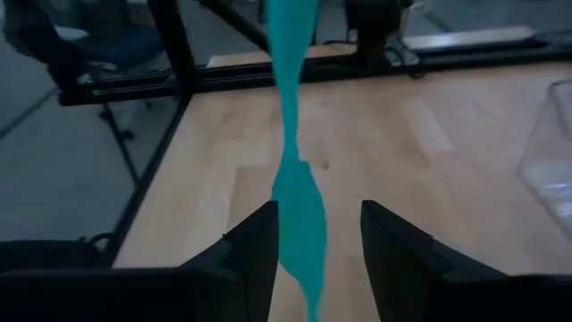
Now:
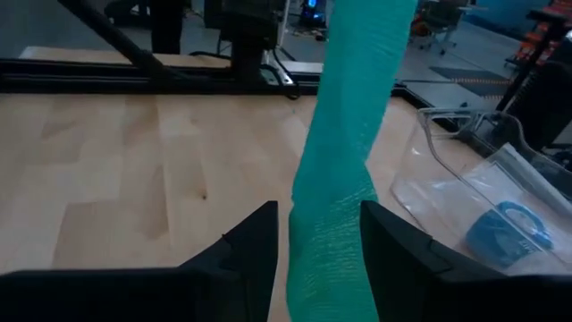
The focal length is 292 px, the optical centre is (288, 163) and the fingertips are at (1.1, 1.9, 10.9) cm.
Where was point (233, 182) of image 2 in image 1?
[352, 157]
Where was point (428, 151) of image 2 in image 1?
[558, 127]
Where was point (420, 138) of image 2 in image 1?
[551, 112]
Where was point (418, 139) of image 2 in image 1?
[549, 113]
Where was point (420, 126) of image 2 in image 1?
[550, 99]
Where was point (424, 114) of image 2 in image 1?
[554, 85]
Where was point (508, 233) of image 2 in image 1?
out of view
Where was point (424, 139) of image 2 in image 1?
[554, 113]
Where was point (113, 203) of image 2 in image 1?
[264, 168]
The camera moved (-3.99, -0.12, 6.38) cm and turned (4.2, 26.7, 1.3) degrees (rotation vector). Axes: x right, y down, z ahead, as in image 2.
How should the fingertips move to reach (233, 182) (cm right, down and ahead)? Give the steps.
Same point in image 1: (352, 157)
Lens distortion: small
Corrected for the turn = (352, 157) rotated by (-4.2, -26.7, -1.3) degrees = (213, 179)
Disparity in x = 213 − 233 = -20 px
Pixels from centre = 213 − 288 = -75 px
Depth = (focal length × move right − pixels from centre × move ahead) ÷ disparity = (292 × (-3.99) − (-75) × 6.38) ÷ (-20) = (-1165.08 − (-478.5)) ÷ (-20) = -686.58 ÷ (-20) = 34.3 cm
Right of the camera = (x − centre x) × depth ÷ focal length = (233 − 288) × 34.3 ÷ 292 = -6.5 cm
Down from the camera = (y − centre y) × depth ÷ focal length = (182 − 163) × 34.3 ÷ 292 = 2.2 cm
From the fingertips = (right, down, depth) − fingertips = (-6.5, 2.2, 34.3) − (1.1, 1.9, 10.9) = (-7.6, 0.3, 23.4) cm
Is that point where the fingertips would close? no
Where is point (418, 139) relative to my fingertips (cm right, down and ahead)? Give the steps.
Same point in image 1: (549, 113)
Lens distortion: small
Corrected for the turn = (549, 113) rotated by (-4.2, -26.7, -1.3) degrees = (365, 141)
Disparity in x = 365 − 418 = -53 px
Pixels from centre = 365 − 288 = 77 px
Depth = (focal length × move right − pixels from centre × move ahead) ÷ disparity = (292 × (-3.99) − 77 × 6.38) ÷ (-53) = (-1165.08 − 491.26) ÷ (-53) = -1656.34 ÷ (-53) = 31.3 cm
Right of the camera ≈ 14.1 cm
Down from the camera ≈ -2.6 cm
From the fingertips = (right, down, depth) − fingertips = (14.1, -2.6, 31.3) − (1.1, 1.9, 10.9) = (13.0, -4.5, 20.4) cm
Is that point where the fingertips would close? no
